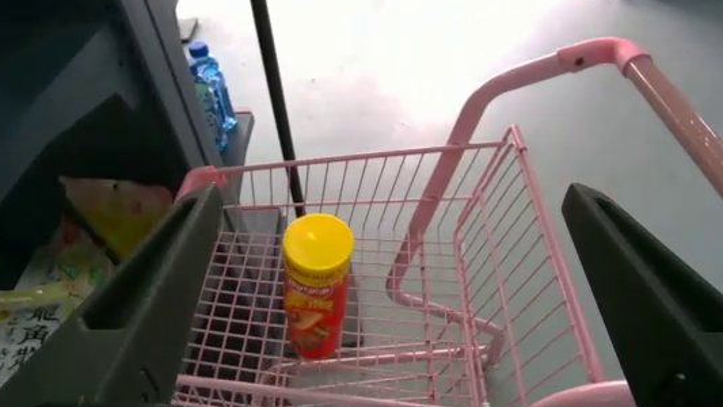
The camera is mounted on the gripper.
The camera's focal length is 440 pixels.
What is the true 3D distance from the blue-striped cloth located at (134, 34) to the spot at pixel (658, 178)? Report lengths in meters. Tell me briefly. There isn't a blue-striped cloth in this view.
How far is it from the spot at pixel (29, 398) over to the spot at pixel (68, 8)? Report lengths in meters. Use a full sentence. Taking depth into account, the spot at pixel (29, 398) and the spot at pixel (68, 8) are 0.553 metres apart.
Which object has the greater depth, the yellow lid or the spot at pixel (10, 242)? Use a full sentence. From the camera's viewpoint, the farther of the yellow lid and the spot at pixel (10, 242) is the spot at pixel (10, 242).
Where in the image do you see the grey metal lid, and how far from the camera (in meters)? I don't see any grey metal lid in this image.
